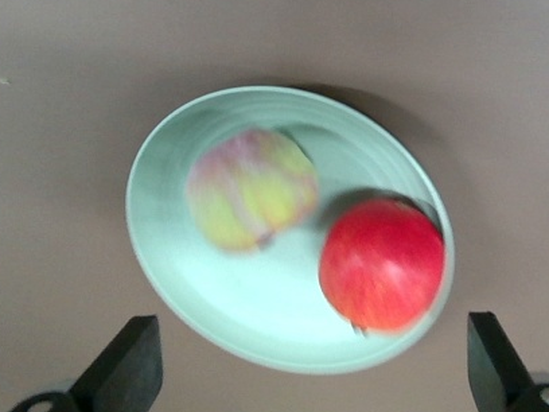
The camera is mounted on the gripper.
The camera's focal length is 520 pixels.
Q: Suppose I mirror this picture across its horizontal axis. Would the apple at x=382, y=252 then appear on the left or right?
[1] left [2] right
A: [2] right
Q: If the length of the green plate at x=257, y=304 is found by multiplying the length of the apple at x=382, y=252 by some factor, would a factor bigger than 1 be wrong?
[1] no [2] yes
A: [1] no
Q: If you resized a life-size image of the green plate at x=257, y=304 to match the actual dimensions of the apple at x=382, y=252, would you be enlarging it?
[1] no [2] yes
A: [1] no
